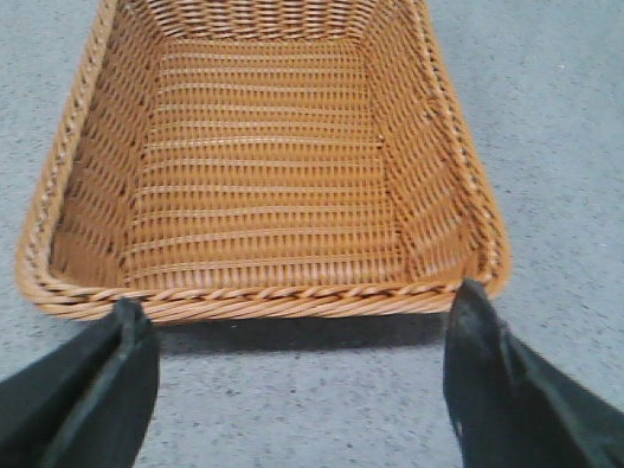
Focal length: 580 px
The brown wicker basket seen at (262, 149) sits 41 centimeters from the camera.
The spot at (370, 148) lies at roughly 42 centimeters from the camera.
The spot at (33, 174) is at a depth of 40 centimeters.
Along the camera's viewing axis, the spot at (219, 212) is 37 centimeters out.
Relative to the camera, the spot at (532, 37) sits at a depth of 57 centimeters.
